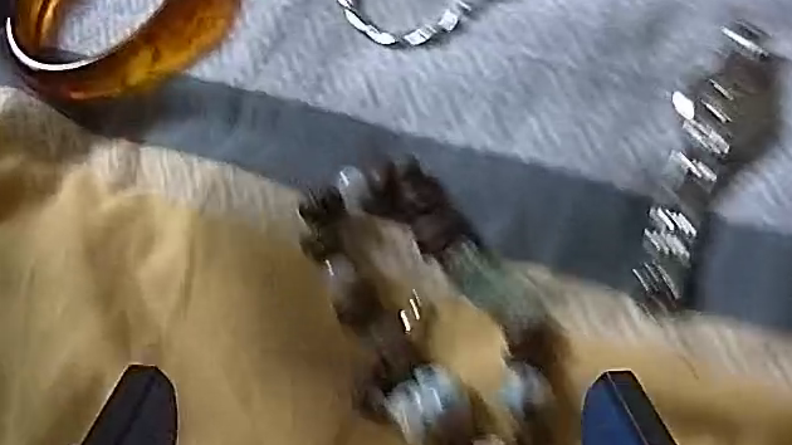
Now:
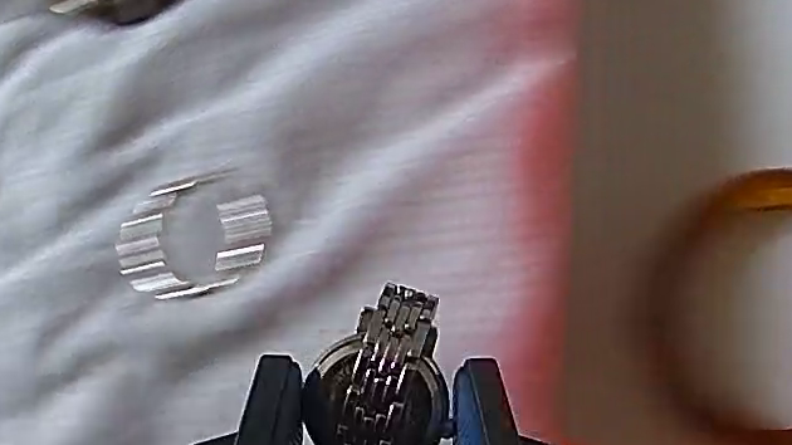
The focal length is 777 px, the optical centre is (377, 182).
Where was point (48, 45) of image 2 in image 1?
out of view
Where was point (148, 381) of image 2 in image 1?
out of view
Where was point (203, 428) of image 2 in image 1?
out of view
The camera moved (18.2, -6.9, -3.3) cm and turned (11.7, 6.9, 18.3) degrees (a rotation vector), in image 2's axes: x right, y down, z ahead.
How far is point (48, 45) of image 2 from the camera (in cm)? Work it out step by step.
In image 1: out of view, so can't triangulate
Estimated depth ≈ 28.8 cm
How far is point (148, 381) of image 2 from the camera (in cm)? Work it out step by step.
In image 1: out of view, so can't triangulate
Estimated depth ≈ 21.1 cm
